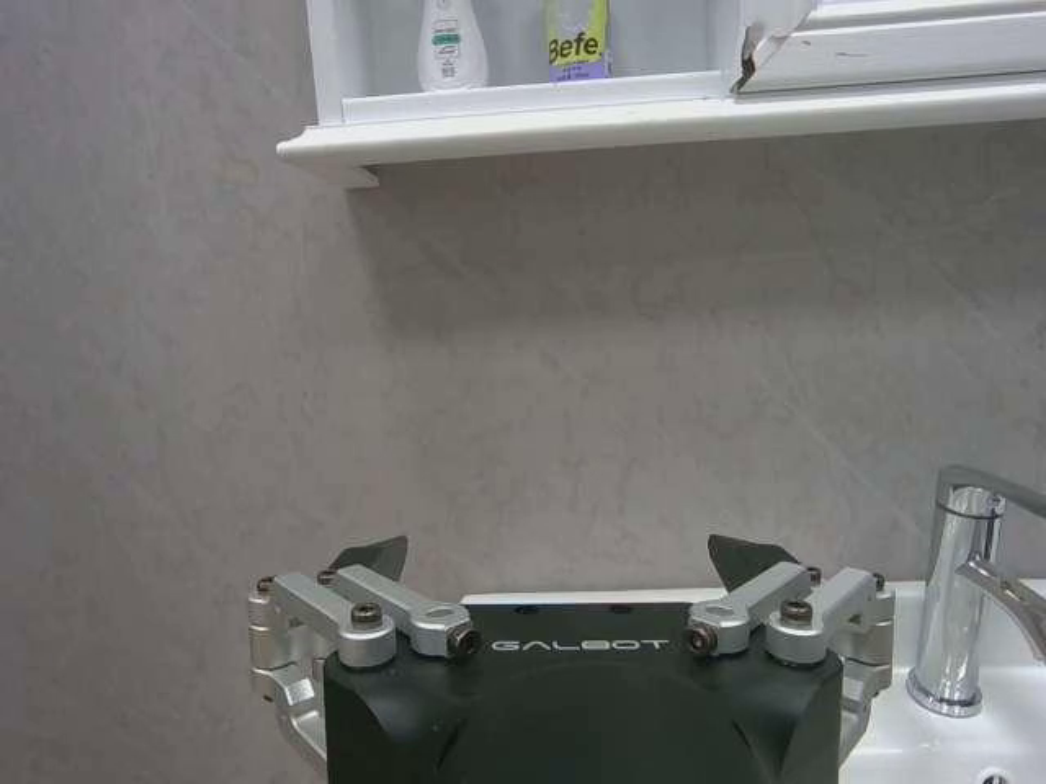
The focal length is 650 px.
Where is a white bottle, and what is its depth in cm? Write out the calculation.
Position in the image: (447, 43)
Edge pixels: (419, 45), (484, 45)
Apparent size = 484 − 419 = 65 px
Physical size ≈ 3.1 cm
Depth = focal length × physical size ÷ apparent size = 650 × 3.1 ÷ 65 = 31.0 cm
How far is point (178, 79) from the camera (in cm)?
36.8
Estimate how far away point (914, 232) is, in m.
0.358
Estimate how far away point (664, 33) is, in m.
0.345
